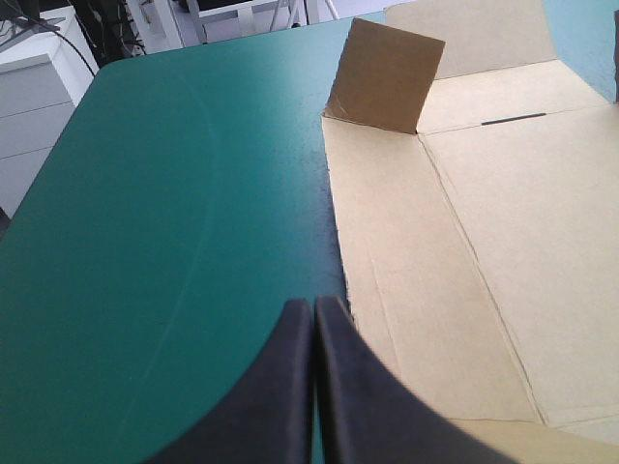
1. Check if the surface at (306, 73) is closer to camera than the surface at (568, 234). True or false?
False
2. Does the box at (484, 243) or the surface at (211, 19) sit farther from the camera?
The surface at (211, 19), it's more distant.
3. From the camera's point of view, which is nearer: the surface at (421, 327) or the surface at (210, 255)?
The closer one is the surface at (421, 327).
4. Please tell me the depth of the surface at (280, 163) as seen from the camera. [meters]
The surface at (280, 163) sits about 0.466 meters away.
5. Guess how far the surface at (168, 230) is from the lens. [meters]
Estimated at 0.417 meters.
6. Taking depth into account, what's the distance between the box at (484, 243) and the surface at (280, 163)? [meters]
Approximately 0.205 meters.
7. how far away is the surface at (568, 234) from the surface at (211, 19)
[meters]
They're about 3.054 meters apart.
